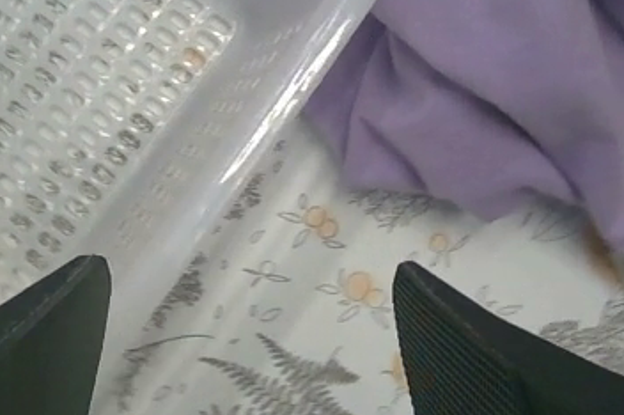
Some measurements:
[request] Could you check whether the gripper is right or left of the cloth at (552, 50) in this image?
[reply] left
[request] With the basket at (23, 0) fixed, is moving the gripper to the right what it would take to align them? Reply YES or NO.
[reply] NO
